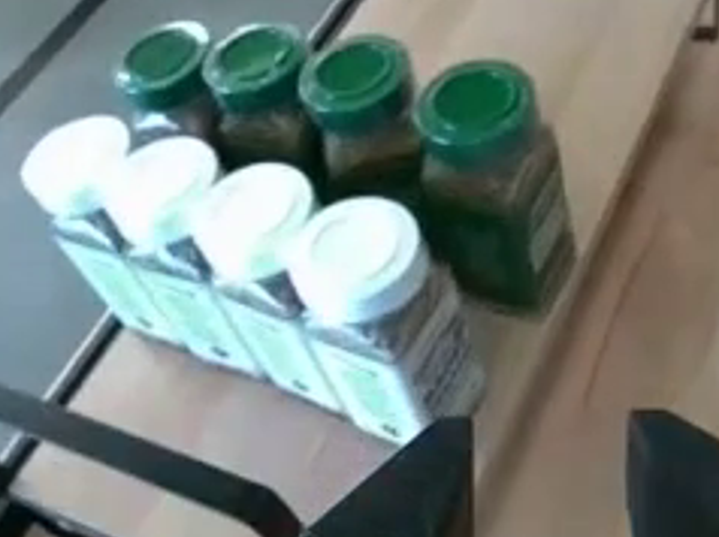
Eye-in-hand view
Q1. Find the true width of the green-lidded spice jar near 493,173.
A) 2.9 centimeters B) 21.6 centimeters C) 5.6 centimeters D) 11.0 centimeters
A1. C

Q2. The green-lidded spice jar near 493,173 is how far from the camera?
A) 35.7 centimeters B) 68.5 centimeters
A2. A

